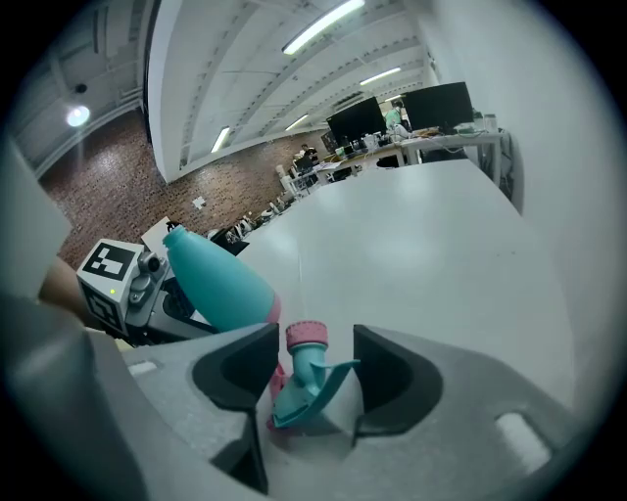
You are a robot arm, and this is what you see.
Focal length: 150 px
Given the spot at pixel (245,162) and the spot at pixel (261,260), the farther one from the lens is the spot at pixel (245,162).
Judging by eye, the spot at pixel (286,234) is 369 millimetres from the camera.
From where the picture was taken, the spot at pixel (303,302) is about 168 millimetres away.
The estimated depth of the spot at pixel (376,352) from the camera is 64 millimetres.
From the spot at pixel (245,162) to the spot at pixel (294,241) it is 5169 millimetres.
Checking the spot at pixel (431,249) against the spot at pixel (294,241), the one with less depth is the spot at pixel (431,249).
The real-world distance between the spot at pixel (286,234) and the spot at pixel (376,352) is approximately 336 millimetres.
